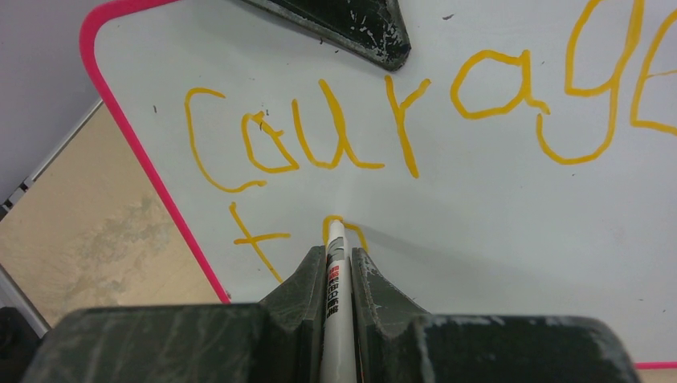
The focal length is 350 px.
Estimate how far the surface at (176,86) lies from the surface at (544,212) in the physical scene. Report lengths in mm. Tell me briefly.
188 millimeters or so.
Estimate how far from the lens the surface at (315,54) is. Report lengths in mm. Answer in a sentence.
I'd say 145 millimeters.
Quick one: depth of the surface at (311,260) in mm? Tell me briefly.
Somewhere near 122 millimeters.
